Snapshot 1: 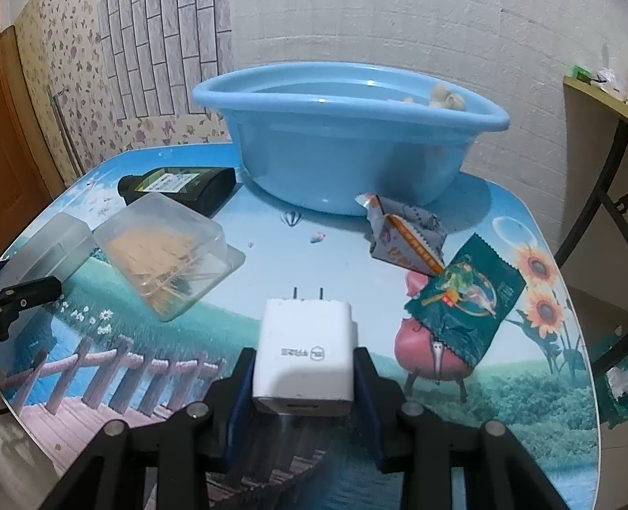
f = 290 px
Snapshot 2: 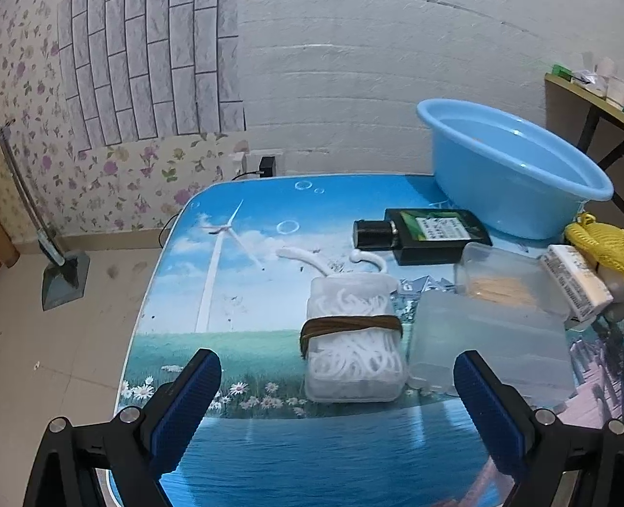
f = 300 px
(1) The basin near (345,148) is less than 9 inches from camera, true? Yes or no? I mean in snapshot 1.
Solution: yes
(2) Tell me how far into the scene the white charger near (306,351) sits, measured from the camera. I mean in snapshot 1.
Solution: The white charger near (306,351) sits about 4.0 inches away.
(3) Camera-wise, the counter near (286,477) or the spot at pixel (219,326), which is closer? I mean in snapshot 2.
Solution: The counter near (286,477) is closer.
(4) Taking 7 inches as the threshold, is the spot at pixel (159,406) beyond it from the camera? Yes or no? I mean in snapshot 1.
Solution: no
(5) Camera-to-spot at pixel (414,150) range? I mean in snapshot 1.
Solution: Estimated at 5.9 inches.
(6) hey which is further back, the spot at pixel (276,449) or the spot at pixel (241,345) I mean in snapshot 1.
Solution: The spot at pixel (241,345), I'd say.
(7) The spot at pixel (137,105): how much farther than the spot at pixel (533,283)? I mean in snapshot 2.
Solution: 20.7 inches farther.
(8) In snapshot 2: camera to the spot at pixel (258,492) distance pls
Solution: Looks like 4.6 inches.
